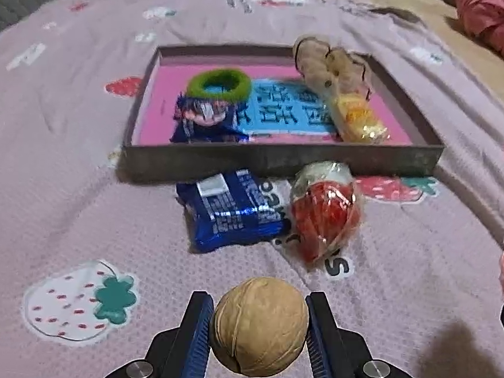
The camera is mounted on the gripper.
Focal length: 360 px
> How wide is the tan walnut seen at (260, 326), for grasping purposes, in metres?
Just about 0.030 m.
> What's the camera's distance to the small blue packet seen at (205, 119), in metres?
About 0.316 m from the camera.
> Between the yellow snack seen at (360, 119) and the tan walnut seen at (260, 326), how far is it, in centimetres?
Roughly 28.2 cm in a straight line.
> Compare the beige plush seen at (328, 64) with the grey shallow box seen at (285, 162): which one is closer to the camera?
the grey shallow box
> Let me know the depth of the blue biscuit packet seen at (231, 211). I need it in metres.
Roughly 0.249 m from the viewpoint.
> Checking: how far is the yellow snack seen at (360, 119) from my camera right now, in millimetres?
334 mm, roughly.
